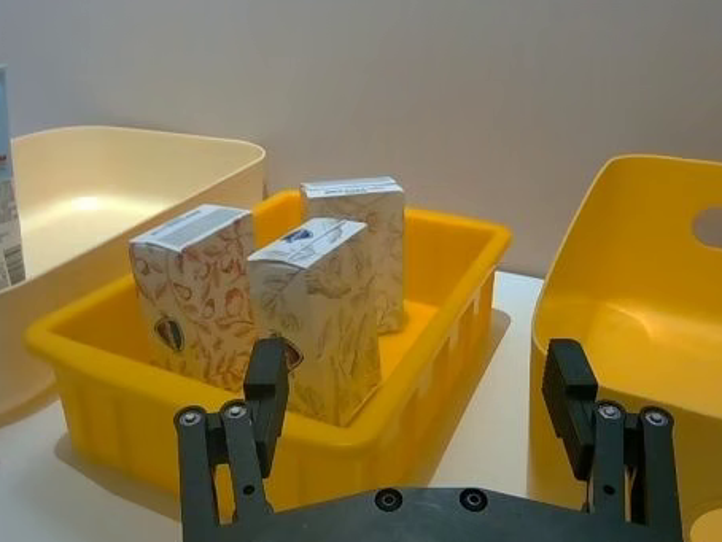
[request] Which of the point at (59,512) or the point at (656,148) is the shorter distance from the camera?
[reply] The closer one is the point at (59,512).
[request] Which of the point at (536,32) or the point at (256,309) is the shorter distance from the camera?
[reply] The closer one is the point at (256,309).
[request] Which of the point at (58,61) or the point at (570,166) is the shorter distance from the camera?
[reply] The closer one is the point at (570,166).
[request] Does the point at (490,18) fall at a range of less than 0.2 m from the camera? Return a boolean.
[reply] false
